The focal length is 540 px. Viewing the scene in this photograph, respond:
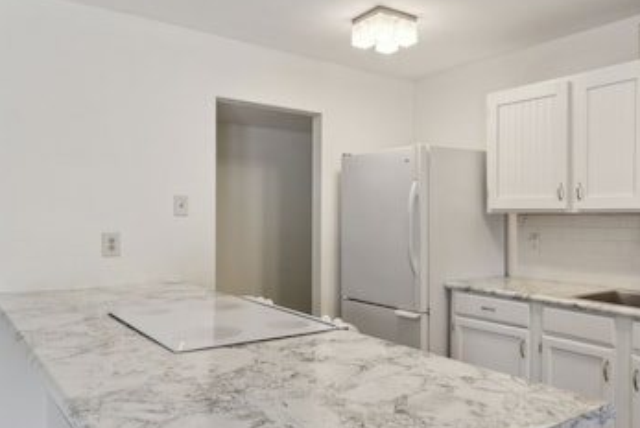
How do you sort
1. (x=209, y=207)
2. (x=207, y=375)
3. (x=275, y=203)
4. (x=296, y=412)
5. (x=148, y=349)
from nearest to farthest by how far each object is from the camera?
1. (x=296, y=412)
2. (x=207, y=375)
3. (x=148, y=349)
4. (x=209, y=207)
5. (x=275, y=203)

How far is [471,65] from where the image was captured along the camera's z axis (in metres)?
3.64

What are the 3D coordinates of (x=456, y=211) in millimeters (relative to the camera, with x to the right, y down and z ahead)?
(792, -14, 3058)

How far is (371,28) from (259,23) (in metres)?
0.65

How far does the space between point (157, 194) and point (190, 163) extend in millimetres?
257

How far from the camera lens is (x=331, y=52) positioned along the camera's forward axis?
3.48 metres

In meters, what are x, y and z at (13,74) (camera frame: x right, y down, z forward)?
(-1.39, -0.64, 2.67)

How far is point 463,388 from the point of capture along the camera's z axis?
1.10 meters

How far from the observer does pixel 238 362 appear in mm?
1331

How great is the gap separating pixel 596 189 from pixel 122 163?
239 centimetres

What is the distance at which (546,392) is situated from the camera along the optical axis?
1072mm

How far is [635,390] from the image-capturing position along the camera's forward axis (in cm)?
211

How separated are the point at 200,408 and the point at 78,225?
203 centimetres

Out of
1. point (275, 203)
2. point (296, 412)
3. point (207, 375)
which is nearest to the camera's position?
point (296, 412)

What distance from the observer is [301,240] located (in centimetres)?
490

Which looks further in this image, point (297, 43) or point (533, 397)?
point (297, 43)

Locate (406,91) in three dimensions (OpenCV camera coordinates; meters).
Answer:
(0.67, -0.93, 4.11)

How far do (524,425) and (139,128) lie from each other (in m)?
2.57

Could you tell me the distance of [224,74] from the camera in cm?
328

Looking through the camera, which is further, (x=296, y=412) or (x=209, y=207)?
(x=209, y=207)

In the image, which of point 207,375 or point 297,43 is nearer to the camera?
point 207,375

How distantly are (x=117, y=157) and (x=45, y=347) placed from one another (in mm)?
1556

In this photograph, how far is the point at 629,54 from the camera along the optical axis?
2.69 metres
